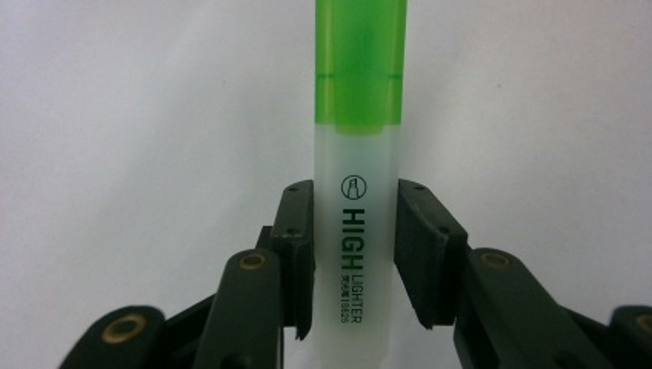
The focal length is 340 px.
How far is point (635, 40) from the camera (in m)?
0.15
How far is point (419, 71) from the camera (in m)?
0.16
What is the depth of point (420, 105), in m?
0.16
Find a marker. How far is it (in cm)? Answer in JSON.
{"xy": [360, 25], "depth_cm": 7.6}
